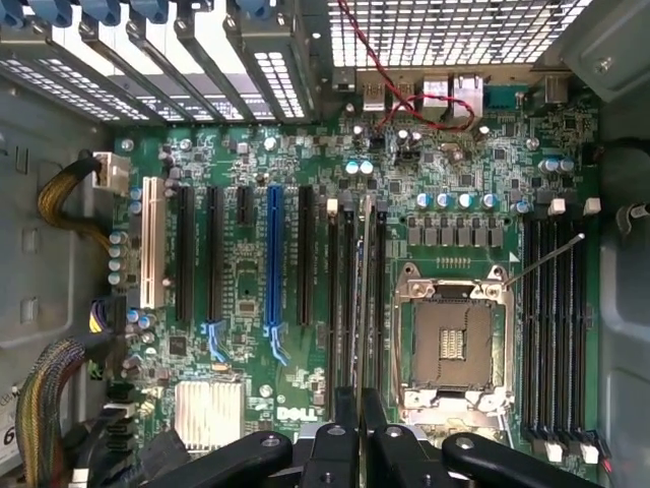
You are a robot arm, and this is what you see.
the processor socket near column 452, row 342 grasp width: 7.7cm.
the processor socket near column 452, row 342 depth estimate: 25.8cm.
